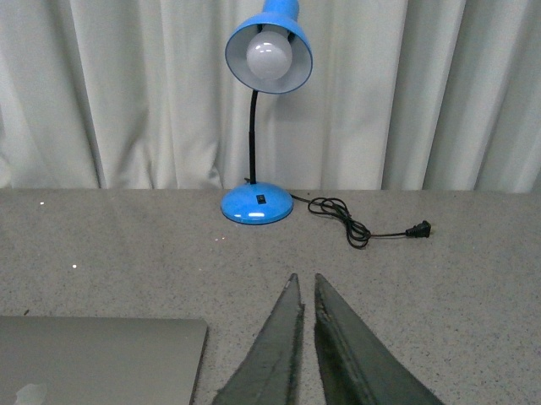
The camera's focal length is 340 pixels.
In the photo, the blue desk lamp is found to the left of the gripper.
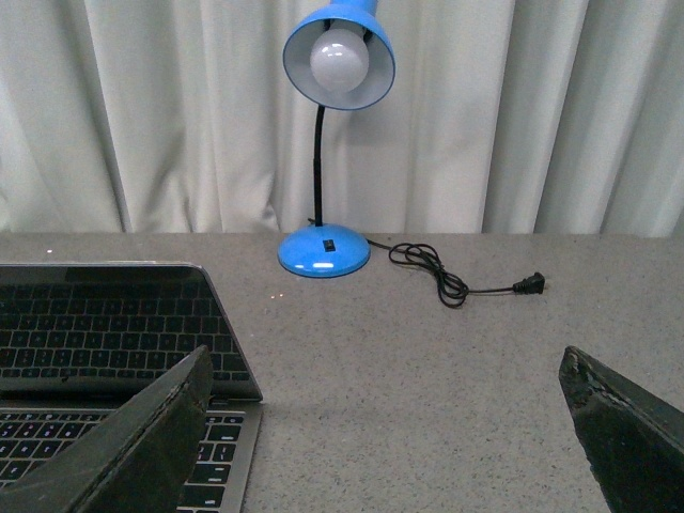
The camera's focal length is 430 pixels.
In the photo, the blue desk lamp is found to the left of the gripper.
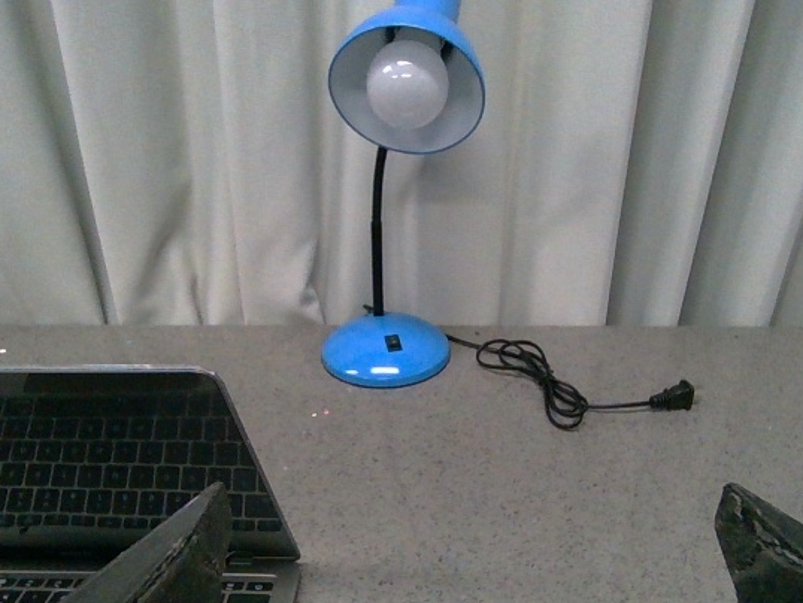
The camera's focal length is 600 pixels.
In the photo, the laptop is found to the left of the gripper.
